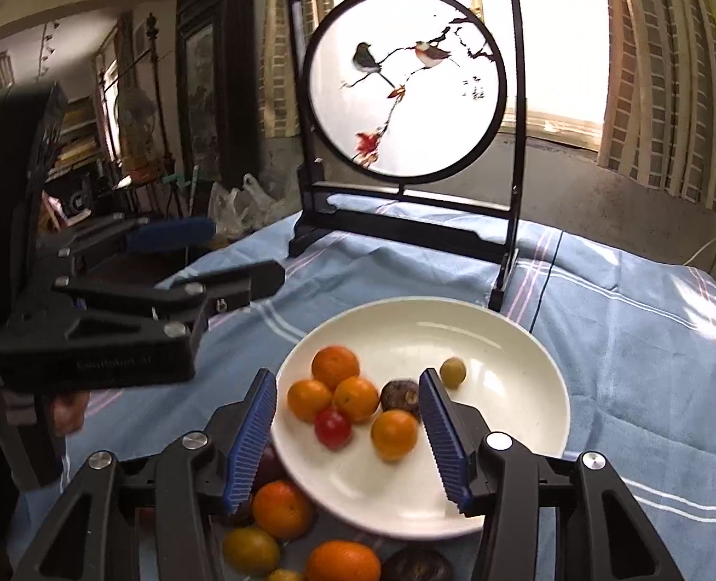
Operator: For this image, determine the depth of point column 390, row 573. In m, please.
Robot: 0.152
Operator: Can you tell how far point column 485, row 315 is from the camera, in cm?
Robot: 34.0
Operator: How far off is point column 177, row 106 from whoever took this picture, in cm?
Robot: 156.8
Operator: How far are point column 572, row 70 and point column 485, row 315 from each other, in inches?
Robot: 38.2
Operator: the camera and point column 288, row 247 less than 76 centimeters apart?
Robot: Yes
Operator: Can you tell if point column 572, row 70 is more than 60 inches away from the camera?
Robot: No
